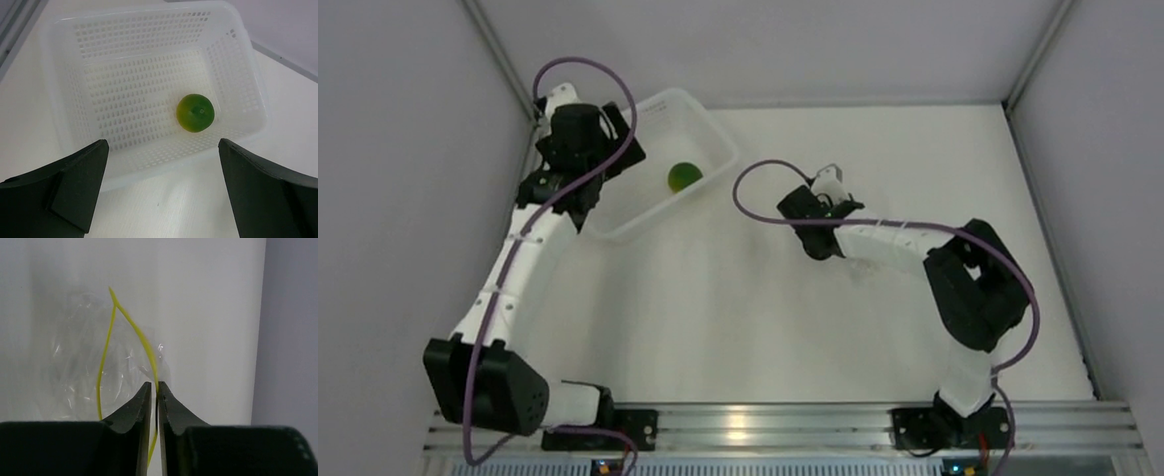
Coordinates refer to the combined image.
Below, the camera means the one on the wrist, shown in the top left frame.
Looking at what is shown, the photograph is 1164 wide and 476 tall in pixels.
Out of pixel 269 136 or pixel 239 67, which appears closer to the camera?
pixel 239 67

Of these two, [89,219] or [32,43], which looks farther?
[32,43]

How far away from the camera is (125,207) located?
1.191 ft

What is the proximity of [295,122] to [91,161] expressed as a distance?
1.769 feet

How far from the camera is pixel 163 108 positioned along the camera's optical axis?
15.96 inches

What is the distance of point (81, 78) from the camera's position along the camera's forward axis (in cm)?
36.9

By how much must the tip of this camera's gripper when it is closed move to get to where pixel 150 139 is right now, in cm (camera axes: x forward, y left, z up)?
(24.2, 2.3, -2.1)

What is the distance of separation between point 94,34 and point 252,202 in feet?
1.12

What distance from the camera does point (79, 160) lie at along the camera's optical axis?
0.10m

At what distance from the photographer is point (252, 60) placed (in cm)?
35.7

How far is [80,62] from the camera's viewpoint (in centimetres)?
36.6

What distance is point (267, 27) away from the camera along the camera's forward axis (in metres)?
0.44

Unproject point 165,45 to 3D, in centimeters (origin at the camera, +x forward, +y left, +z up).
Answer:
(41.3, -0.9, 15.8)

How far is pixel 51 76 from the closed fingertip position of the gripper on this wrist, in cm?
21.3

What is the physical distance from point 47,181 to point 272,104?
0.52 m

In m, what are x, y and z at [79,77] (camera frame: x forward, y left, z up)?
(0.363, 0.155, 0.080)

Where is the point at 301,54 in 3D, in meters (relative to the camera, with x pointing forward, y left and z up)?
(0.482, -0.352, 0.164)

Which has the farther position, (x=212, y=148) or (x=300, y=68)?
(x=300, y=68)

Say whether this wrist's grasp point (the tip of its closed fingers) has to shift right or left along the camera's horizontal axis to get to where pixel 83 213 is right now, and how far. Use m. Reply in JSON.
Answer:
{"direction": "left", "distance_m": 0.044}

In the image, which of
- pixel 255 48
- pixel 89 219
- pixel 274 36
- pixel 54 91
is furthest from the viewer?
pixel 255 48

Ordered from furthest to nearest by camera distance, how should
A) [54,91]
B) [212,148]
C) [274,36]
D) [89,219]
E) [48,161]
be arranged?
[274,36] > [48,161] > [212,148] > [54,91] > [89,219]

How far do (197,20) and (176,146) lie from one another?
249 millimetres

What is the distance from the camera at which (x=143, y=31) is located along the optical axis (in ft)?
1.19

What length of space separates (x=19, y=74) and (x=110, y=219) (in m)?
0.32

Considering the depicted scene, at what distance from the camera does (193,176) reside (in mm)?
404

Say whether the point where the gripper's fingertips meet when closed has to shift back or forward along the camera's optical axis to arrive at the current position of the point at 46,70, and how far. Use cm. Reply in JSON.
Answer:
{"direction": "forward", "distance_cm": 12.0}

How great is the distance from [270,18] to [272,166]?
446mm
